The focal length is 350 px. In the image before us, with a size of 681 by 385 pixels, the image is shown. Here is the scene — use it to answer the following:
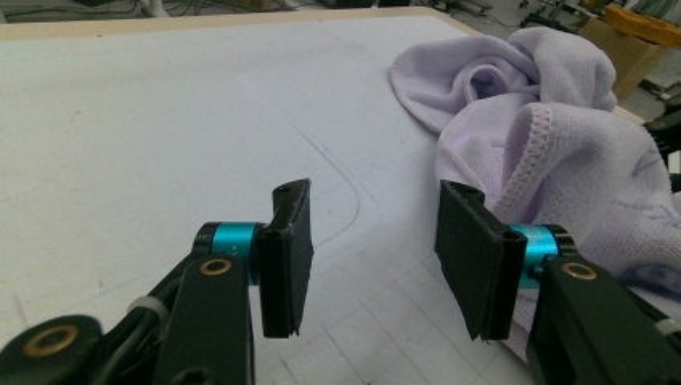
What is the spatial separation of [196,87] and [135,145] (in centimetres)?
6.7

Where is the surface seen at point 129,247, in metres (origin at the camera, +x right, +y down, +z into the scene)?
(-0.085, 0.022, 0.139)

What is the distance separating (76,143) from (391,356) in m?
0.179

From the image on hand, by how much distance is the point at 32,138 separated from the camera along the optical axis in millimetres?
169

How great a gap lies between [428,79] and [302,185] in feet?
0.765

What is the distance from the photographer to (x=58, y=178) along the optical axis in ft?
0.510

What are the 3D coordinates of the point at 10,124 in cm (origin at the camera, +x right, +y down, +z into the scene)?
(-16.4, -3.4, 17.2)

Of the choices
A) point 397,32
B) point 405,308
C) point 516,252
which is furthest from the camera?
point 397,32

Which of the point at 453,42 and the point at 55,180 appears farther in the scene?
the point at 453,42

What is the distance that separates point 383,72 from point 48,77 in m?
0.236

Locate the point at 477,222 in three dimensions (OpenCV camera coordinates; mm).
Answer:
(31, 7, 80)

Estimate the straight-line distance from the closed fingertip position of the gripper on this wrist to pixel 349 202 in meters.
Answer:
0.071

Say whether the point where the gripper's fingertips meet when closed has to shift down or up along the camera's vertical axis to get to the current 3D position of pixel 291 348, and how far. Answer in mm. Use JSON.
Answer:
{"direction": "down", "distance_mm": 49}

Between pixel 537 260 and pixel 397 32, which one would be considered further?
pixel 397 32

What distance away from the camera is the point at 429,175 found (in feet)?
0.707

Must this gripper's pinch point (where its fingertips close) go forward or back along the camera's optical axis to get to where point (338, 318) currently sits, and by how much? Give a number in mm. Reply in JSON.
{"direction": "forward", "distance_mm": 24}

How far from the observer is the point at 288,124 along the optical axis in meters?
0.222

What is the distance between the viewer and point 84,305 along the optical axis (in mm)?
121

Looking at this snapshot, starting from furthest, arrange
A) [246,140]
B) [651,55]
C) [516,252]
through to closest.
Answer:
[651,55], [246,140], [516,252]

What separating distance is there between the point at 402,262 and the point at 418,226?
2.6 centimetres

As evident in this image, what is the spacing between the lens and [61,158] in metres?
0.164

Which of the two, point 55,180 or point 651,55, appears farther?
point 651,55

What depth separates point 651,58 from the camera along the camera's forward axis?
7.038ft

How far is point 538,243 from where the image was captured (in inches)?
3.06

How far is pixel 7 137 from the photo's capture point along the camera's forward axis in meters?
0.166

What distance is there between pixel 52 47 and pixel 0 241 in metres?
0.161

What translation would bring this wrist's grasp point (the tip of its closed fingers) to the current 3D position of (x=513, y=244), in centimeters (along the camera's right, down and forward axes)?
(2.5, 0.3, -4.4)
